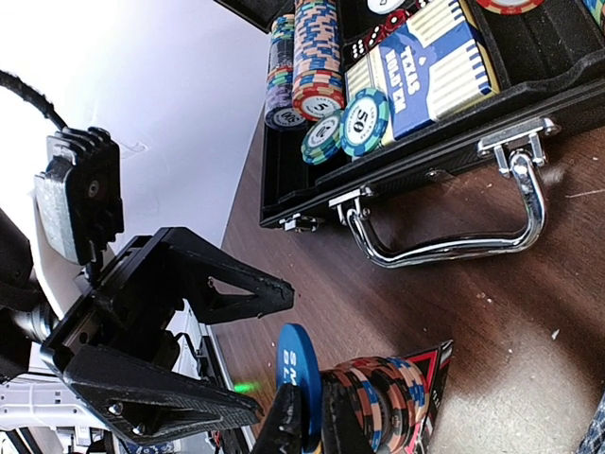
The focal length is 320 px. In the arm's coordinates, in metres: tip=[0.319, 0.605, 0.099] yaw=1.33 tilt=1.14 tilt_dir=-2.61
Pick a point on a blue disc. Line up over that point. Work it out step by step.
Blue disc: pixel (297, 368)
Spot straight below the gripper: (442, 366)
Offset right in the image ≈ 0.001 m
Offset up in the image ≈ 0.010 m
Image right, in the arm's axes = (cos(yaw), sin(yaw)) = (cos(1.33), sin(1.33)) = (0.238, 0.971)
Image up, in the arm's axes = (-sin(yaw), cos(yaw)) = (-0.971, 0.238)
Move = offset right × image right + offset up × image up = 0.001 × (0.238, 0.971) + 0.010 × (-0.971, 0.238) = (-0.009, 0.003) m
New position = tip + move = (0.319, 0.605) + (-0.009, 0.003) = (0.310, 0.608) m
Distance to move = √((-0.009)² + 0.003²) = 0.009 m
Lined up before the move (within 0.02 m)? 0.009 < 0.02, so yes
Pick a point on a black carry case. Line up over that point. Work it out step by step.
Black carry case: pixel (546, 51)
Spot straight below the gripper: (442, 366)
Offset right in the image ≈ 0.084 m
Offset up in the image ≈ 0.125 m
Image right, in the arm's axes = (cos(yaw), sin(yaw)) = (cos(1.33), sin(1.33)) = (0.238, 0.971)
Image up, in the arm's axes = (-sin(yaw), cos(yaw)) = (-0.971, 0.238)
Move = offset right × image right + offset up × image up = 0.084 × (0.238, 0.971) + 0.125 × (-0.971, 0.238) = (-0.101, 0.111) m
New position = tip + move = (0.319, 0.605) + (-0.101, 0.111) = (0.218, 0.716) m
Distance to move = √((-0.101)² + 0.111²) = 0.150 m
Lined up before the move (within 0.02 m)? 0.150 ≥ 0.02, so no
